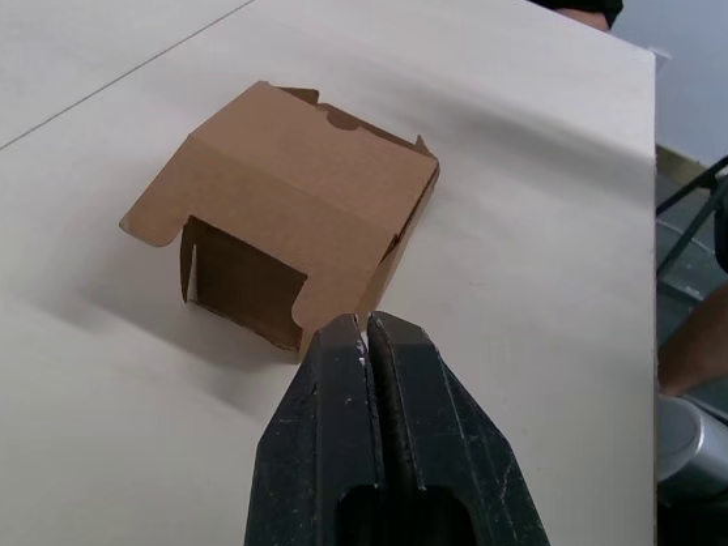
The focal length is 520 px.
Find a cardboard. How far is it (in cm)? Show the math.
Location: (293, 199)
Opposite edges: (173, 155), (395, 264)
Apparent span = √((395 − 173)² + (264 − 155)²) = 247 px
Physical span ≈ 10.7 cm
Depth = focal length × physical span / apparent span = 520 × 10.7 / 247 = 22.5 cm
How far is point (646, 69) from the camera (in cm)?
58.4
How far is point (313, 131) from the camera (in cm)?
25.1
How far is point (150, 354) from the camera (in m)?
0.231
